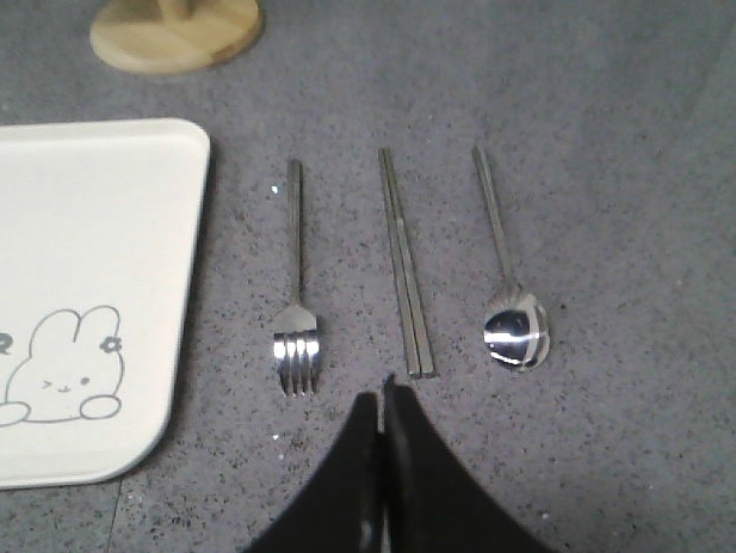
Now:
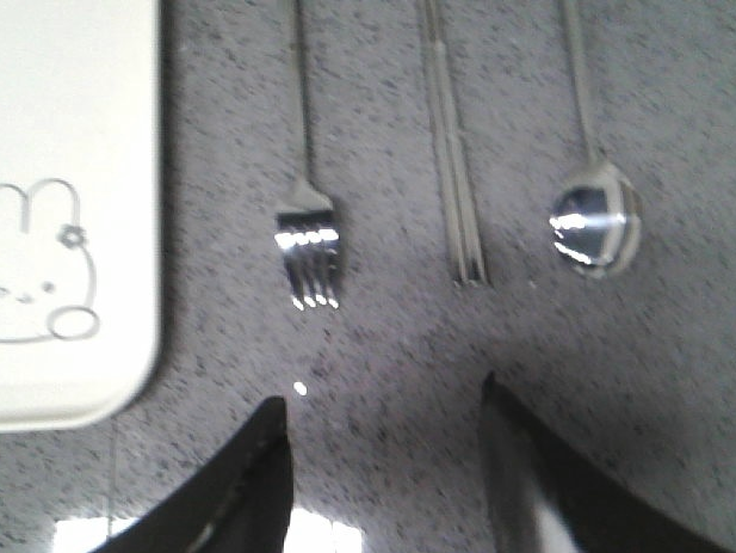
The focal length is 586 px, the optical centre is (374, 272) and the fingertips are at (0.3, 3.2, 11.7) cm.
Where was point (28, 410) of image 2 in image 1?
[50, 471]
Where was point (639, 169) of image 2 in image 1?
[548, 297]
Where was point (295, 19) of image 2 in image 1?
[297, 206]
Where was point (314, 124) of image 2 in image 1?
[306, 269]
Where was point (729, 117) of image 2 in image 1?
[611, 264]
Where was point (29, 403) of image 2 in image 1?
[52, 466]
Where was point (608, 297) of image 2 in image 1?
[531, 385]
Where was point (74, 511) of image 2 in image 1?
out of view
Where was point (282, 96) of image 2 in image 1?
[284, 252]
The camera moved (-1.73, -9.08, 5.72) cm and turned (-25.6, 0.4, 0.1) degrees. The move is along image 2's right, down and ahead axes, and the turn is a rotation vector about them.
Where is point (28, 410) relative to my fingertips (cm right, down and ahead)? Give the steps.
Same point in image 1: (50, 471)
Lens distortion: small
Without the rotation = (50, 471) rotated by (25.6, -0.4, -0.1) degrees = (60, 202)
Shift in y = 202 - 410 = -208 px
Pixels from centre = 202 - 272 = -70 px
Depth = (focal length * move down - pixels from centre * move ahead) / shift = (586 * (-9.08) - (-70) * 5.72) / (-208) = (-5320.88 - (-400.4)) / (-208) = -4920.48 / (-208) = 23.7 cm
Right of the camera: about -13.8 cm
Down from the camera: about 5.5 cm
Offset = (right, down, depth) - fingertips = (-13.8, 5.5, 23.7) - (0.3, 3.2, 11.7) = (-14.1, 2.3, 12.0) cm
If I closed now, would that point be between the fingertips? no
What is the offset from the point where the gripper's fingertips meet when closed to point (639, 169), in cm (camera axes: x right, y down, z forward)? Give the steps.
Same point in image 1: (548, 297)
Lens distortion: small
Without the rotation = (548, 297) rotated by (25.6, -0.4, -0.1) degrees = (558, 21)
Shift in y = 21 - 169 = -148 px
Pixels from centre = 21 - 272 = -251 px
Depth = (focal length * move down - pixels from centre * move ahead) / shift = (586 * (-9.08) - (-251) * 5.72) / (-148) = (-5320.88 - (-1435.72)) / (-148) = -3885.16 / (-148) = 26.3 cm
Right of the camera = (x - centre x) * depth / focal length = (639 - 374) * 26.3 / 586 = 11.9 cm
Down from the camera = (y - centre y) * depth / focal length = (169 - 272) * 26.3 / 586 = -4.6 cm
Offset = (right, down, depth) - fingertips = (11.9, -4.6, 26.3) - (0.3, 3.2, 11.7) = (11.6, -7.8, 14.6) cm
If I closed now, would that point be between the fingertips? no
